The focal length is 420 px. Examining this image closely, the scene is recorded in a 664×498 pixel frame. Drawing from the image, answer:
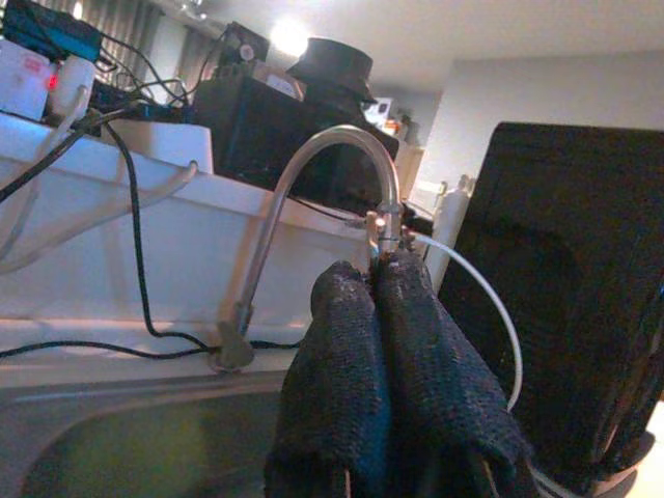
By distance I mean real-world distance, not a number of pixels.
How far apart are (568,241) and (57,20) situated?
24.31 inches

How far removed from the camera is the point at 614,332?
1.631ft

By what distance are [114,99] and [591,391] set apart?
645 mm

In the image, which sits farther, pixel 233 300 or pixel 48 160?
pixel 233 300

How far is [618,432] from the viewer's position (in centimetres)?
53.7

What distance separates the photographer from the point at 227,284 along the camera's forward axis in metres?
0.550

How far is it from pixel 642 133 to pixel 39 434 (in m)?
0.692

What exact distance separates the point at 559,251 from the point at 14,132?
0.603 metres

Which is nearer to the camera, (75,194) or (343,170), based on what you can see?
(75,194)

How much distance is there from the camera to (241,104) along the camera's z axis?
589 mm

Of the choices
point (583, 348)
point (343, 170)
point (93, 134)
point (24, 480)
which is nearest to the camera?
point (24, 480)

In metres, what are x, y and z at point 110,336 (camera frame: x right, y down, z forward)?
(-0.258, 0.097, 0.476)

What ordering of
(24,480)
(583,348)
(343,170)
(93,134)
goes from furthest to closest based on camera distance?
(343,170)
(583,348)
(93,134)
(24,480)

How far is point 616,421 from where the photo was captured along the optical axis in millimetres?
522

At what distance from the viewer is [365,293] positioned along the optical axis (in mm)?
78

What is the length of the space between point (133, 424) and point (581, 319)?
527 millimetres

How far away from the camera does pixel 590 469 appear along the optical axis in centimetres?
51.6

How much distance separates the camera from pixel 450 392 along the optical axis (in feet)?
0.189

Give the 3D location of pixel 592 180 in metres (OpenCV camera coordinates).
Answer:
(0.321, -0.090, 0.526)

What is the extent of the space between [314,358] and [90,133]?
425mm

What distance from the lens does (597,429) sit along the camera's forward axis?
1.669 feet

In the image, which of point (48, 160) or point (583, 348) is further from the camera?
point (583, 348)

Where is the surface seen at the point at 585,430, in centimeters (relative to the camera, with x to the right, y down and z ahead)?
(30.5, 21.9, 51.5)
